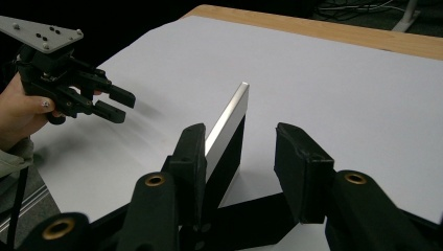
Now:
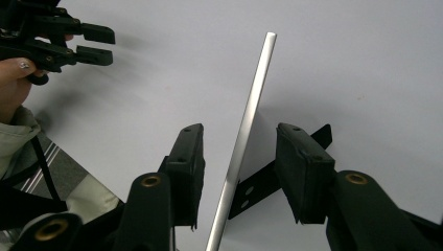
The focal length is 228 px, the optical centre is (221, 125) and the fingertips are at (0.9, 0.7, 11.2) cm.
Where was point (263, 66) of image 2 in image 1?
[236, 99]
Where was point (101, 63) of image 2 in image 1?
[113, 119]
